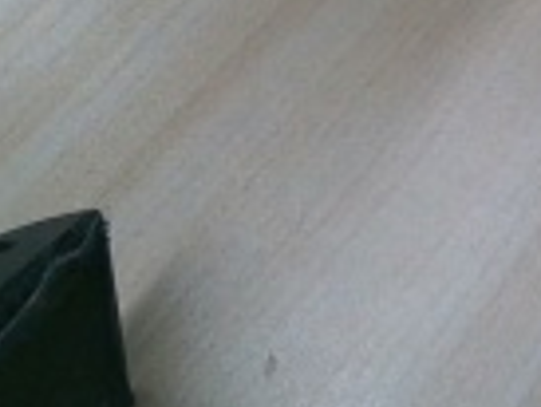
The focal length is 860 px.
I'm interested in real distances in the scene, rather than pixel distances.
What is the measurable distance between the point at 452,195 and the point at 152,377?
0.042 m

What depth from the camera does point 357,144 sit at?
114mm

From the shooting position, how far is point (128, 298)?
107 millimetres

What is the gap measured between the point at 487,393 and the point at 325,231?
0.029 meters

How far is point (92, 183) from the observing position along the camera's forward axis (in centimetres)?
11.8

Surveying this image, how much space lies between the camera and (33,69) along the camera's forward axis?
129 millimetres

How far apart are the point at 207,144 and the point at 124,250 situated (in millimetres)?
19

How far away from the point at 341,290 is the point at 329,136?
22 millimetres

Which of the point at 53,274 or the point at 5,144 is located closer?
the point at 53,274

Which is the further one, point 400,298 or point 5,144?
point 5,144

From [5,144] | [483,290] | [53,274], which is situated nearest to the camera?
[53,274]

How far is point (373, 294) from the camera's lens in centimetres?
10.5

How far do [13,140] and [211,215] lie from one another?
0.100 feet

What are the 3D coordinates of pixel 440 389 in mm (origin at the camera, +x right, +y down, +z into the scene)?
(20, 22, 98)

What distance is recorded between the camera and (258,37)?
125 mm

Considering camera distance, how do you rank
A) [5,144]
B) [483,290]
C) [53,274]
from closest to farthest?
[53,274] → [483,290] → [5,144]

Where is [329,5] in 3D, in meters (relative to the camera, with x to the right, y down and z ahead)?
(0.009, -0.029, 0.125)

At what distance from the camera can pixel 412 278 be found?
10.4 centimetres

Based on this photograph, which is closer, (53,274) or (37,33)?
(53,274)

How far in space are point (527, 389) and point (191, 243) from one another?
4.5 cm

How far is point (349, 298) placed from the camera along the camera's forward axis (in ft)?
0.344

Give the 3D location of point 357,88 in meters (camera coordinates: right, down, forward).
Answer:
(0.012, -0.016, 0.118)

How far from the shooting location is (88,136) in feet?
0.402
